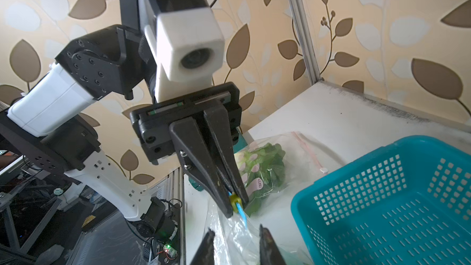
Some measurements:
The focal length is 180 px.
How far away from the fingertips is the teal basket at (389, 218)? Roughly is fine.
39 centimeters
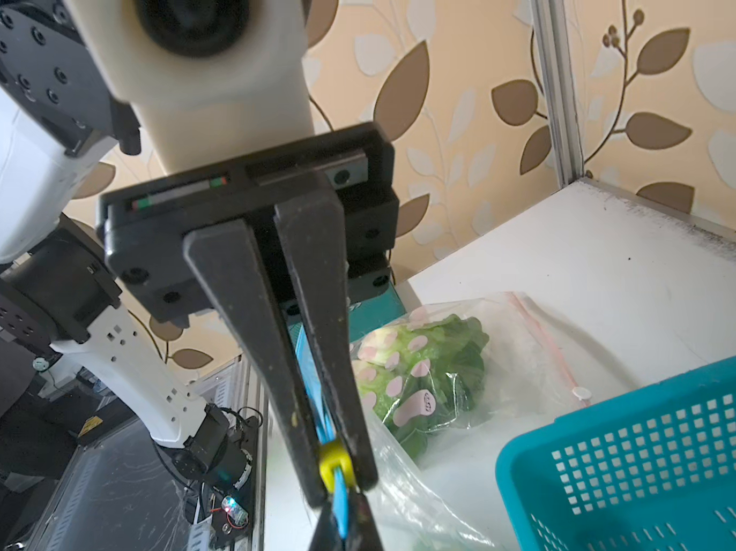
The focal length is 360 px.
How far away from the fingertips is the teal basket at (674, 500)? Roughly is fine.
38 centimeters
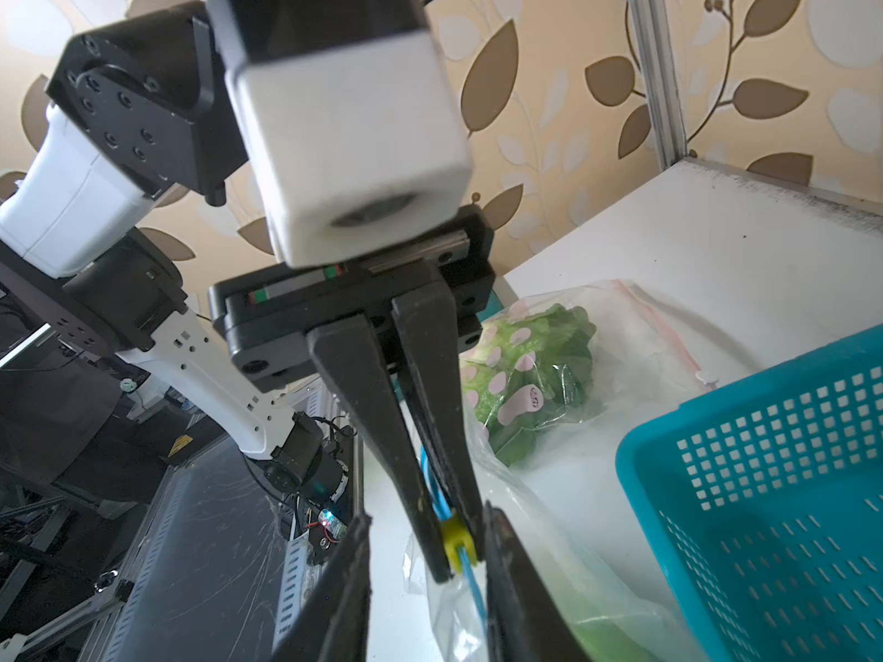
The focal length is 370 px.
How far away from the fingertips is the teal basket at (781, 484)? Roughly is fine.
35 centimeters
